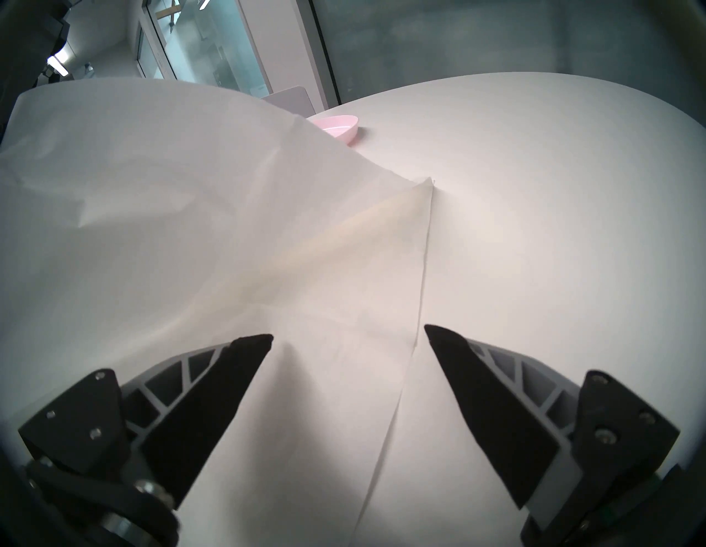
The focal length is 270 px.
Say the depth of point (270, 281).
Options: 176 mm | 87 mm | 62 mm | 124 mm
=> 176 mm
Work out how far point (221, 316) is from point (290, 500).
Options: 113 mm | 527 mm | 244 mm
=> 113 mm
Camera-wise, point (540, 183) or point (429, 367), which is closer?
Options: point (429, 367) | point (540, 183)
=> point (429, 367)
